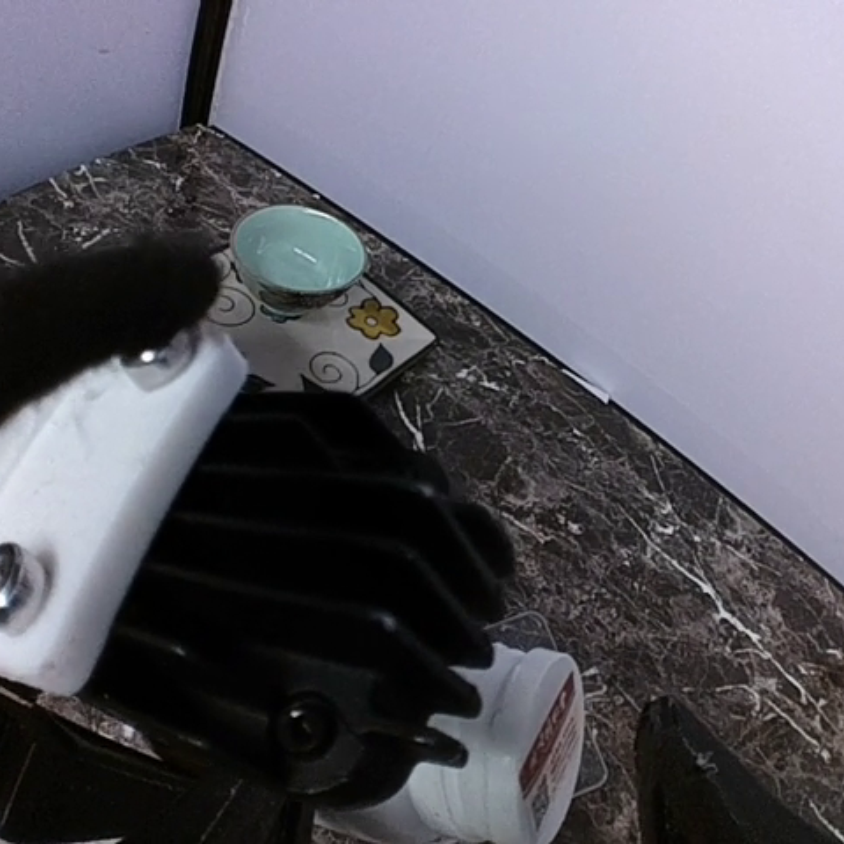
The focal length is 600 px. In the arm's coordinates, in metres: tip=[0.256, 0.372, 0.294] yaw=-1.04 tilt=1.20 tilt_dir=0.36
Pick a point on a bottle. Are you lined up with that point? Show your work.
Bottle: pixel (516, 783)
Spot straight below the gripper: (476, 729)
Error right in the picture: about 0.004 m
Error up in the picture: about -0.011 m
Picture right, in the arm's axes = (cos(yaw), sin(yaw)) = (cos(-1.04), sin(-1.04)) = (0.506, -0.862)
Picture up, in the arm's axes = (-sin(yaw), cos(yaw)) = (0.862, 0.506)
Move = error right * picture right + error up * picture up = 0.004 * (0.506, -0.862) + (-0.011) * (0.862, 0.506) = (-0.007, -0.009) m
Goal = tip + move = (0.256, 0.372) + (-0.007, -0.009) = (0.249, 0.363) m
Distance to move = sqrt((-0.007)^2 + (-0.009)^2) = 0.011 m
Lined up (within 0.02 m)? 0.011 < 0.02, so yes
